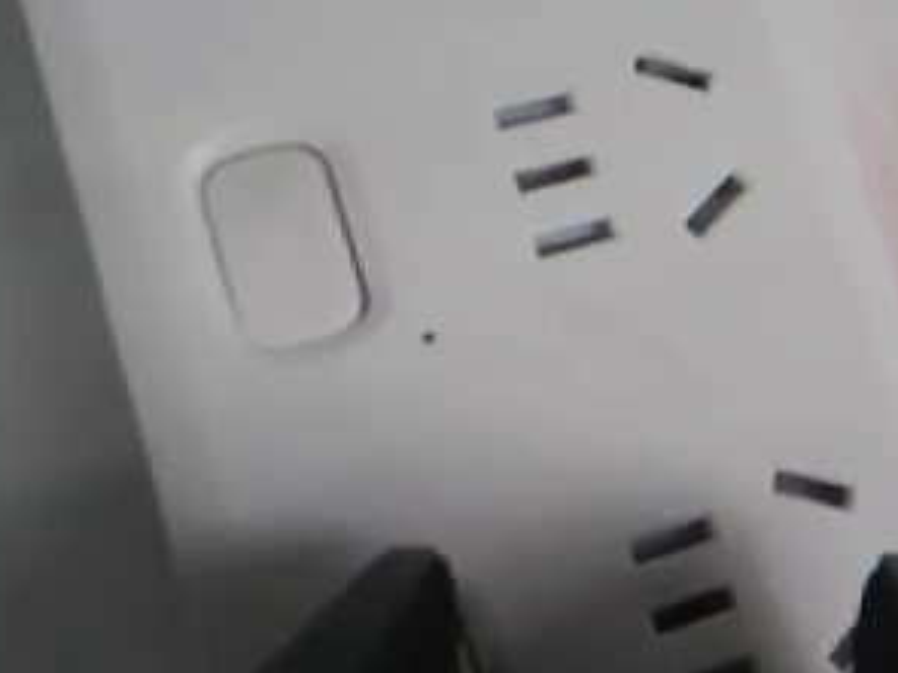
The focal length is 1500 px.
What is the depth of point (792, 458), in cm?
13.8
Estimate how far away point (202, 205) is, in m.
0.131
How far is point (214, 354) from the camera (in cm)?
12.9
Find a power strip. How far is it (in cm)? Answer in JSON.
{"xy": [479, 263], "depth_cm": 13.5}
